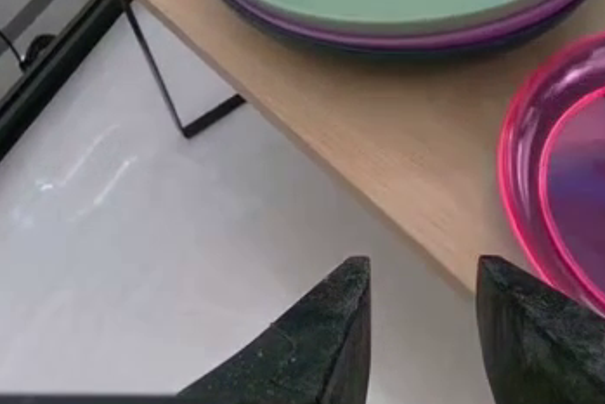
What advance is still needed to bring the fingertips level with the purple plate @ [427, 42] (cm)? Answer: Something like 12.4 cm.
